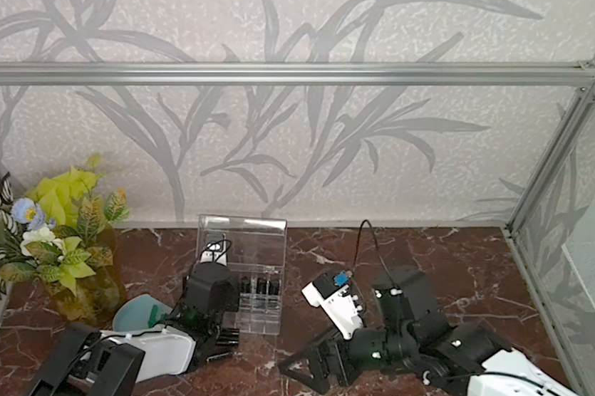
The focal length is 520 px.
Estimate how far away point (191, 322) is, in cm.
80.4
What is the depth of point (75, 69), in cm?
95.0
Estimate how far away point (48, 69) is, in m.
0.956
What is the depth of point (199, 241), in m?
1.203
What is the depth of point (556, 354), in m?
1.031
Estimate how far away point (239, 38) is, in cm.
93.5
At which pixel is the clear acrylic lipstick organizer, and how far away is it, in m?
(256, 258), 1.174 m
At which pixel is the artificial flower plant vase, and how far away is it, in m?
(57, 233), 0.905 m
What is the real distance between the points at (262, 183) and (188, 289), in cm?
48.5
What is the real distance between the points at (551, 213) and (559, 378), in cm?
37.8
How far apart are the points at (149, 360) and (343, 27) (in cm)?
67.9
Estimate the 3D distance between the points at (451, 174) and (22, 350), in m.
0.980
